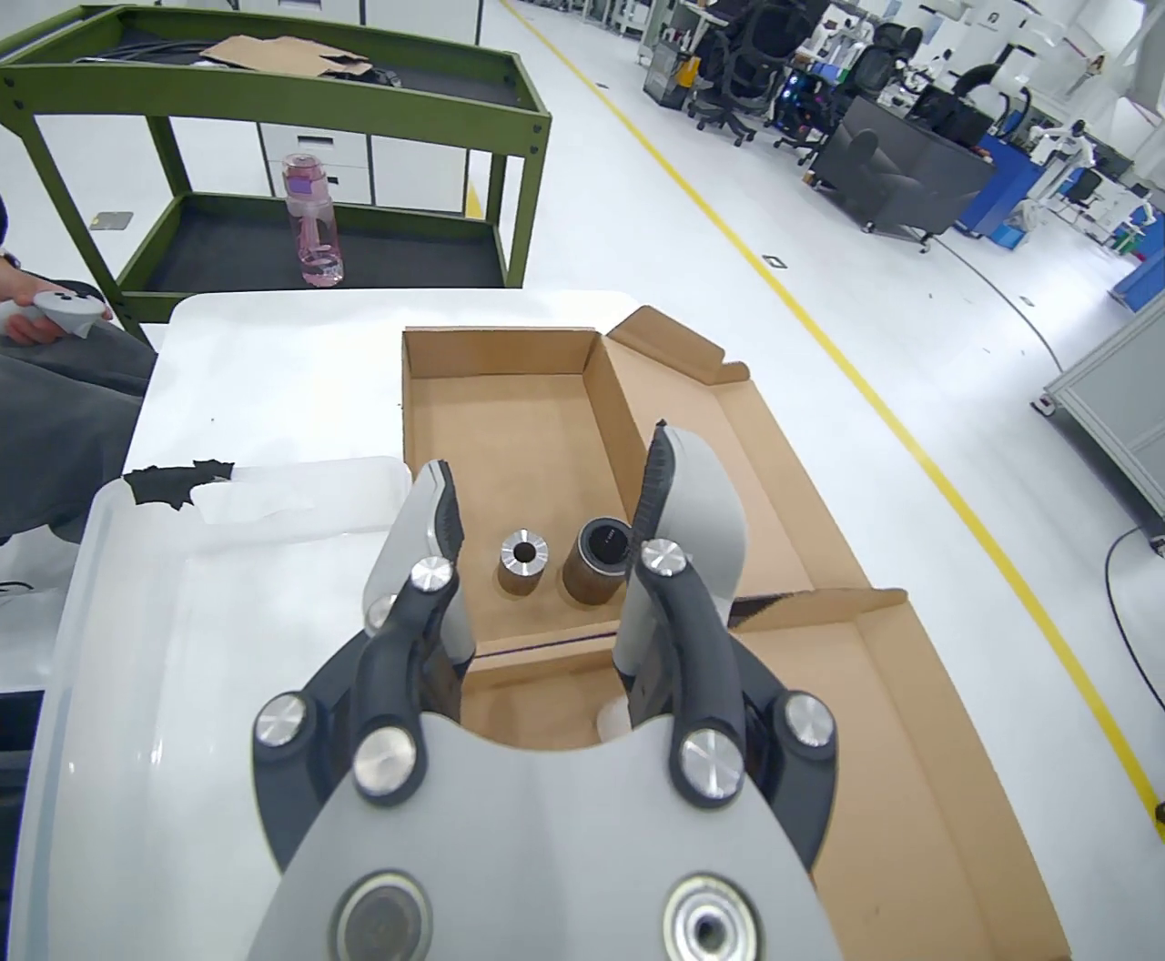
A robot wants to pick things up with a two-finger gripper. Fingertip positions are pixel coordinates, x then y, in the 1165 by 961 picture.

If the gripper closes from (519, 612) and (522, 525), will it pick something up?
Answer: Yes

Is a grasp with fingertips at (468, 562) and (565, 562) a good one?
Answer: No

